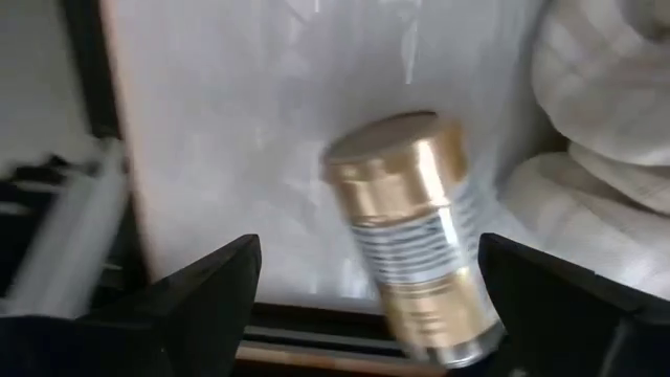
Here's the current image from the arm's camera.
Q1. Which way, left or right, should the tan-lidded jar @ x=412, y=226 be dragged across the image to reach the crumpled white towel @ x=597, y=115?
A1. right

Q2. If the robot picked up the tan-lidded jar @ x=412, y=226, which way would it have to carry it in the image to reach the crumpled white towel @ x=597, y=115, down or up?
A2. up

